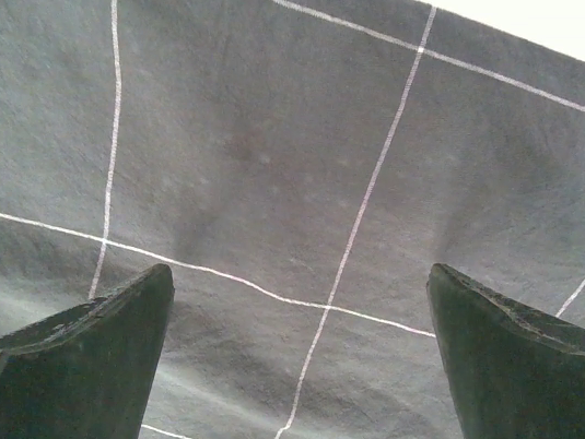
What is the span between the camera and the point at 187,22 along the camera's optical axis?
0.127 metres

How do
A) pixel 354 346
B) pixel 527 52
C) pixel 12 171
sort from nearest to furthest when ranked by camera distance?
1. pixel 527 52
2. pixel 12 171
3. pixel 354 346

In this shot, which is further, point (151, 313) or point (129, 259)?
point (129, 259)

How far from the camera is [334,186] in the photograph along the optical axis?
14.7 cm

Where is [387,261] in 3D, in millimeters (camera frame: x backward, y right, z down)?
(-158, 35, 16)

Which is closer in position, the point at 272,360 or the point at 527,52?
the point at 527,52

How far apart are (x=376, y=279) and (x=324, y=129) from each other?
6.1cm

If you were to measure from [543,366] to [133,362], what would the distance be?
9.7cm

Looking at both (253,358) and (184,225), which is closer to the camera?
(184,225)

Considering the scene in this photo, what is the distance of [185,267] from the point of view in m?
0.162

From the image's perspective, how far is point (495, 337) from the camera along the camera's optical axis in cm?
9.6

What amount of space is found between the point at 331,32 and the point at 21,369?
0.371 feet

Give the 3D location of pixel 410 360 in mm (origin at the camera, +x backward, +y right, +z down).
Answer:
(-178, 50, 60)

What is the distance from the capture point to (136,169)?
0.146 meters

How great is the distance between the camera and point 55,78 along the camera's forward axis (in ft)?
0.442

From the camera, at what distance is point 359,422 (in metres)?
0.194

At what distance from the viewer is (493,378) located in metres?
0.097

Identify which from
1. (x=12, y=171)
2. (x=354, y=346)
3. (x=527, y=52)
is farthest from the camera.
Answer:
(x=354, y=346)

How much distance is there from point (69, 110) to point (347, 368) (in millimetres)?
143

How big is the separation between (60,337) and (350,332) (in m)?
0.114

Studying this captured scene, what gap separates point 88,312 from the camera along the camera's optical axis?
0.099m

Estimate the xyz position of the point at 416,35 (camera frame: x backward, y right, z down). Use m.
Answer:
(-0.126, 0.037, -0.055)

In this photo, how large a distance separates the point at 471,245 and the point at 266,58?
97 mm
